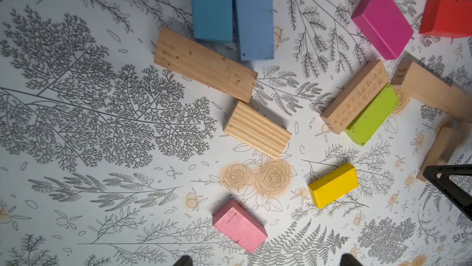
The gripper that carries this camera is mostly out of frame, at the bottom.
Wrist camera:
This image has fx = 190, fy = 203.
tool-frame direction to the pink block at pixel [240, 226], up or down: down
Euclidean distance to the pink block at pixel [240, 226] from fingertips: 11.1cm
